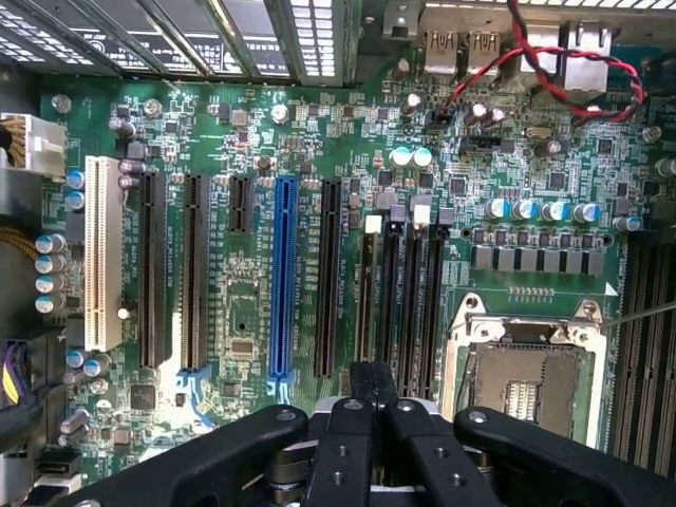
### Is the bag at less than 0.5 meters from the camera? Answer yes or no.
Not in frame.

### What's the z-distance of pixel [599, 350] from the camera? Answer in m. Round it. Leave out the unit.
0.20

